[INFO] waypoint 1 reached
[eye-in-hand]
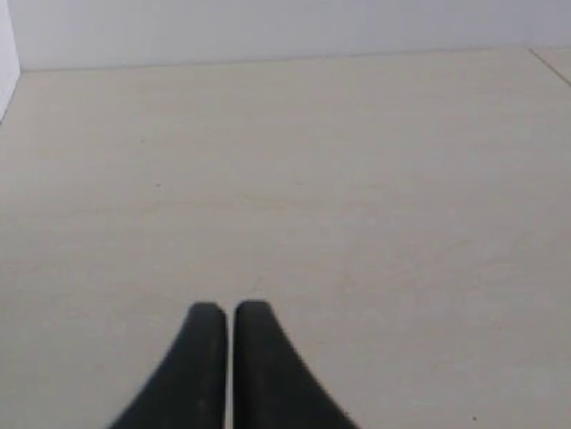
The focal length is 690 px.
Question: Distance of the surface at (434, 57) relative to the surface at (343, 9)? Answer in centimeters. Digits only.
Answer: 11.0

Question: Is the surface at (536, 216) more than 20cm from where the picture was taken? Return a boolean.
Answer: true

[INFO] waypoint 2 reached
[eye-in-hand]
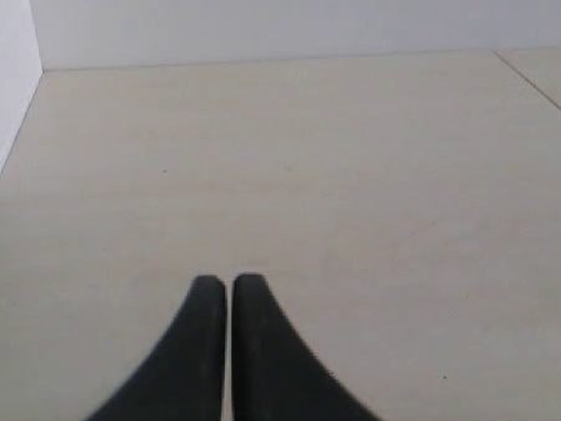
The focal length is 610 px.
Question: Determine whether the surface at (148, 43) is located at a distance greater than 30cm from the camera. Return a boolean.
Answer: true

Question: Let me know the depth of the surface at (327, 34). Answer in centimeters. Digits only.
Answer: 67.2

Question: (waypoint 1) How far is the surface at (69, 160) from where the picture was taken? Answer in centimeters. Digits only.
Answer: 52.4

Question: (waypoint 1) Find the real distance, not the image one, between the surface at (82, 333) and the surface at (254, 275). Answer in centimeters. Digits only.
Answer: 10.5

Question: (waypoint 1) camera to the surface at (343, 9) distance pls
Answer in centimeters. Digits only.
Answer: 66.2

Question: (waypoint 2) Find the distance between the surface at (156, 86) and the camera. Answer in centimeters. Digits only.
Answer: 62.7

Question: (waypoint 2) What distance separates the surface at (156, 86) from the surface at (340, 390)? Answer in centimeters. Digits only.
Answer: 58.2

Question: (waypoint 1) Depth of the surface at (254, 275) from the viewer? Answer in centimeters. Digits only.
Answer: 42.2

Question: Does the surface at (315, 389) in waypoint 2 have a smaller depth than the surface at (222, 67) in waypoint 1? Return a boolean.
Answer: true

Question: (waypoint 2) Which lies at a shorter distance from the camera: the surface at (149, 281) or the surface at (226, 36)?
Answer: surface at (149, 281)

